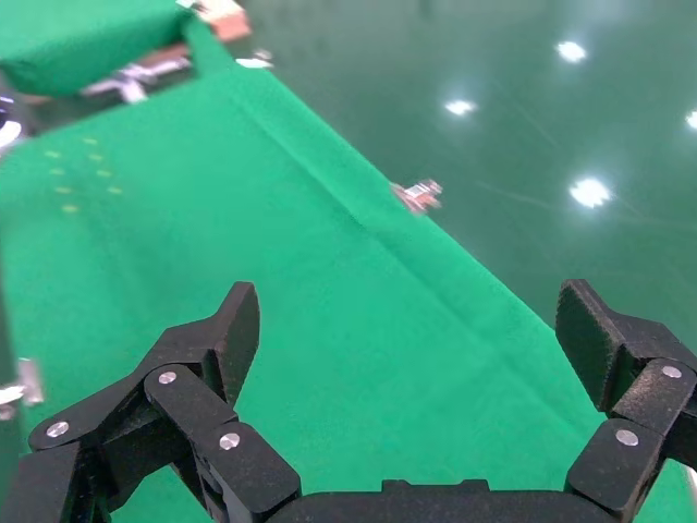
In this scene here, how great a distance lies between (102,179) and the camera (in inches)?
34.27

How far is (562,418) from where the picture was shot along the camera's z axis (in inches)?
18.13

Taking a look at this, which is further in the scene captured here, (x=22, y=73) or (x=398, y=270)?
(x=22, y=73)

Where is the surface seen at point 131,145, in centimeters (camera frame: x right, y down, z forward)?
(-41.1, -22.0, 92.7)

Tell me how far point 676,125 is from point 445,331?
51.5 centimetres

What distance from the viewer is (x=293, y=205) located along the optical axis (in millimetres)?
748

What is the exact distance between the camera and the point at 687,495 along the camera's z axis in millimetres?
411

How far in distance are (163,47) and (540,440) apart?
145.5 cm

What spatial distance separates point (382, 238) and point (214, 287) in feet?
0.80

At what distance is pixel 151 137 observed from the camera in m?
0.93

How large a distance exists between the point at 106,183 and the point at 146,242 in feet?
0.64

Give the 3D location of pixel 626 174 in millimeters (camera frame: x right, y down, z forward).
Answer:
(403, -126, 661)

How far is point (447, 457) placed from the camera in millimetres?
463

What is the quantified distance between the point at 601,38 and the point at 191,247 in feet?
2.75

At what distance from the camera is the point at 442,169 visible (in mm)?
739

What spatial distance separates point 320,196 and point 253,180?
0.13m

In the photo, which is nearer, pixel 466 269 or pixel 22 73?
pixel 466 269

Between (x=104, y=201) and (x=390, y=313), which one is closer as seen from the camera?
(x=390, y=313)

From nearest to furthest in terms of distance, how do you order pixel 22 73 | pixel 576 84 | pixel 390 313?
pixel 390 313, pixel 576 84, pixel 22 73

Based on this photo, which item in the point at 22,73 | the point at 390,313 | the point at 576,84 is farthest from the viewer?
the point at 22,73

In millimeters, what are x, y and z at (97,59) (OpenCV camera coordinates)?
(-678, -547, 1328)

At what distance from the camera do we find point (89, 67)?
52.44 inches

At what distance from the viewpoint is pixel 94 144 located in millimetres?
946
